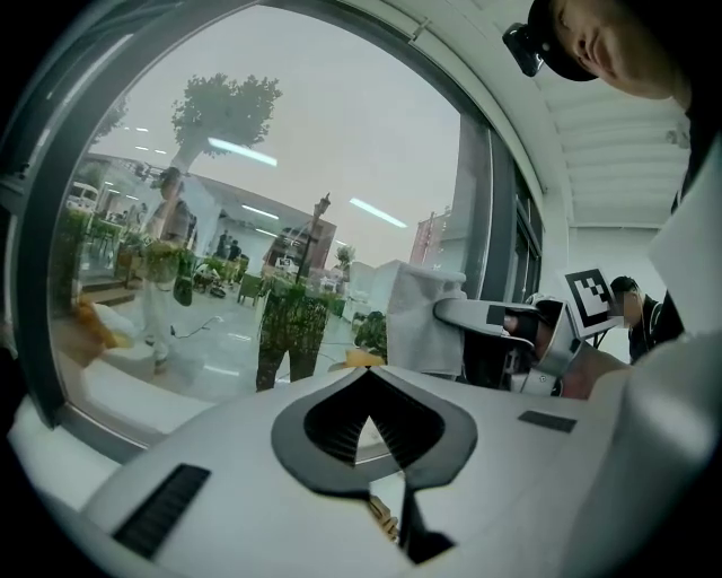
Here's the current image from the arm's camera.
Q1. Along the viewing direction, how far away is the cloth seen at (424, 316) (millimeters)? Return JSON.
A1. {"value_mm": 175}

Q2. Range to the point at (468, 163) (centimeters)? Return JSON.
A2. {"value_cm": 90.3}

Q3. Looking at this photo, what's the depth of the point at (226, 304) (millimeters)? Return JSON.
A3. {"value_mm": 521}

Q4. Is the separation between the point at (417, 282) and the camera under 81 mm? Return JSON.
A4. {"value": false}

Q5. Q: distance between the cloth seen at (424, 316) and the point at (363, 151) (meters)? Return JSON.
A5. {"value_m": 0.837}

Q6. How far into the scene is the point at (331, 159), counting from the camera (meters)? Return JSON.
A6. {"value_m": 0.628}

